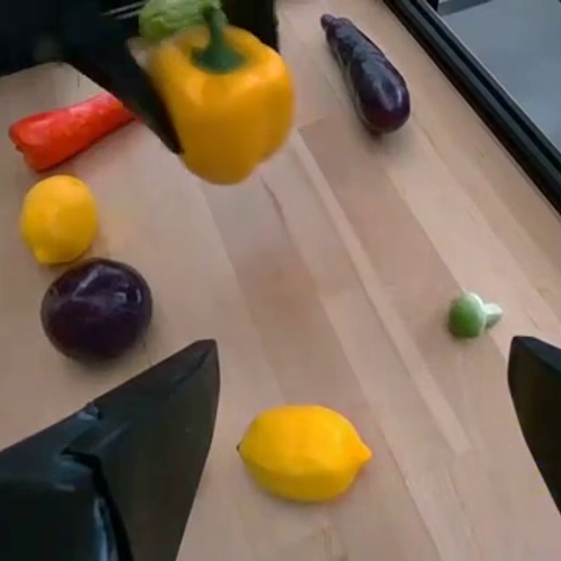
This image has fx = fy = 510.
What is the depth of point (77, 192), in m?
0.378
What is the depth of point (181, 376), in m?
0.087
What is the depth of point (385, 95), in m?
0.397
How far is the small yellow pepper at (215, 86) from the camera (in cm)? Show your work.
True size ≈ 7.8 cm
Edge pixels: (178, 34), (267, 158)
Size in the image = √((267 - 178)² + (158 - 34)²) = 153 px
Depth = focal length · true size / size in the image = 510 · 7.8 / 153 = 26.0 cm
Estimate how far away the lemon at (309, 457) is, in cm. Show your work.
True size ≈ 6.1 cm
Edge pixels: (255, 419), (349, 484)
Size in the image = √((349 - 255)² + (484 - 419)²) = 114 px
Depth = focal length · true size / size in the image = 510 · 6.1 / 114 = 27.3 cm
